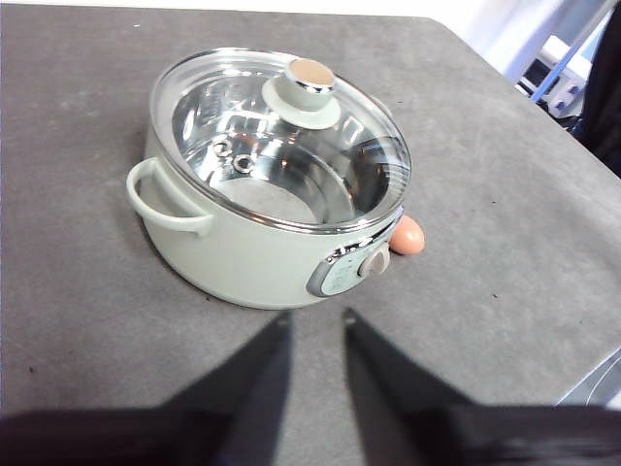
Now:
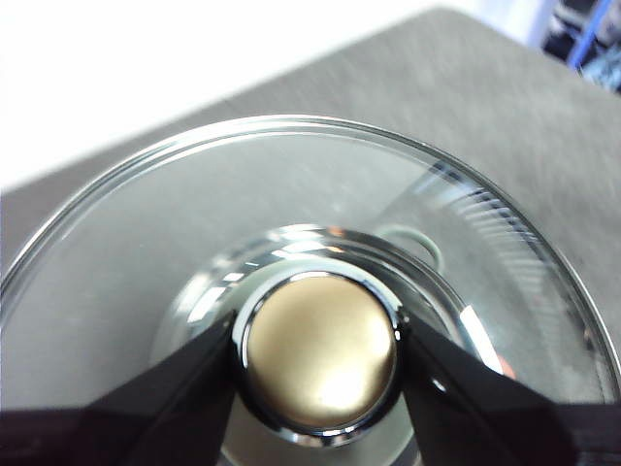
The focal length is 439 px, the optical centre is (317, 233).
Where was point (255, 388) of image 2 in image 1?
moved
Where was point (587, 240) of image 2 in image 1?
[502, 195]
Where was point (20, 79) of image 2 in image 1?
out of view
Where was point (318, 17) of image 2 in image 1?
out of view
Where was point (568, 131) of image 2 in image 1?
[507, 126]
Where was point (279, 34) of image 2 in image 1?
out of view
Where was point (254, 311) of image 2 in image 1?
moved
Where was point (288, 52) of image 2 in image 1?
out of view
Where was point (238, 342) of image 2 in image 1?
moved
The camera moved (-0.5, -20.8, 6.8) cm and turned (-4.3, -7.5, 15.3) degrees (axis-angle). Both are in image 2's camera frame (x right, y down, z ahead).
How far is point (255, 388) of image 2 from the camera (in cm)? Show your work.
In image 1: it moved, so can't triangulate
Estimated depth ≈ 10.2 cm
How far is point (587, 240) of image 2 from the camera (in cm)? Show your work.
In image 1: (502, 195)
Lens distortion: small
With the camera's turn undone = (502, 195) rotated by (4.3, 7.5, -15.3) degrees = (554, 99)
Shift in y = 99 − 240 = -141 px
Pixels from centre = 99 − 233 = -134 px
Depth = (focal length × move down − pixels from centre × move ahead) ÷ shift = (439 × (-20.8) − (-134) × 6.8) ÷ (-141) = (-9131.2 − (-911.2)) ÷ (-141) = -8220 ÷ (-141) = 58.3 cm
